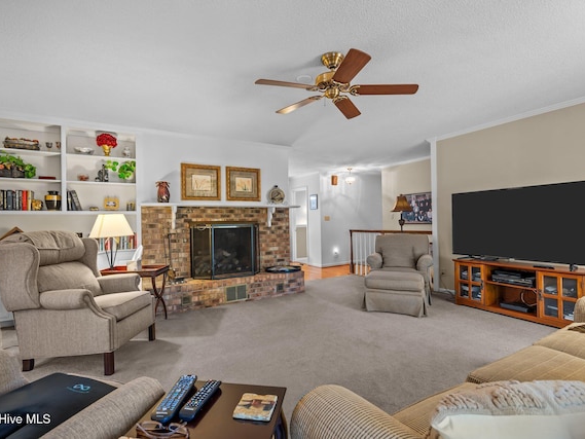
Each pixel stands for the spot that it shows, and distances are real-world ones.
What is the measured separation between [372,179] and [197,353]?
22.6 feet

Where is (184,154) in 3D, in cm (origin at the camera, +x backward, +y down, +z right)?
(-443, -91, -152)

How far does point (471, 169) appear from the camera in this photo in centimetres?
433

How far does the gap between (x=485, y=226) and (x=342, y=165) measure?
3.39 metres

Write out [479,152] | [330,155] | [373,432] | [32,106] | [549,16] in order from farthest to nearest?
[330,155], [479,152], [32,106], [549,16], [373,432]

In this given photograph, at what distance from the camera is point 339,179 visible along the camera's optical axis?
26.2 feet

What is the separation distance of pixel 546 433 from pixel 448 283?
176 inches

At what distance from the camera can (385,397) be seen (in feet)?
6.43

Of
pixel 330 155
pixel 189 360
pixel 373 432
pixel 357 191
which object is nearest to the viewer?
pixel 373 432

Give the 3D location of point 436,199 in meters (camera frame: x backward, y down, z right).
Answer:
(-4.80, -0.29, 2.15)

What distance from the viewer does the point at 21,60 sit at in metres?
2.31

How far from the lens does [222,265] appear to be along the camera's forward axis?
14.7 ft

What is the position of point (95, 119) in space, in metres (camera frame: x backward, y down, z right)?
(-3.70, -1.18, -2.33)

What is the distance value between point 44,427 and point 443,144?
506 centimetres

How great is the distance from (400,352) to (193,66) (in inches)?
112

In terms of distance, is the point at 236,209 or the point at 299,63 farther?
the point at 236,209

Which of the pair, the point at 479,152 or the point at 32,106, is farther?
the point at 479,152

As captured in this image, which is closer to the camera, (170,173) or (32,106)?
(32,106)

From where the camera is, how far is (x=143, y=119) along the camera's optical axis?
3.73 m

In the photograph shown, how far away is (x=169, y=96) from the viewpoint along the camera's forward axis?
3.04 m

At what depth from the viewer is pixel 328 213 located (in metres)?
7.72

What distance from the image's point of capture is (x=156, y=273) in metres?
3.35

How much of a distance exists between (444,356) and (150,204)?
11.8 ft
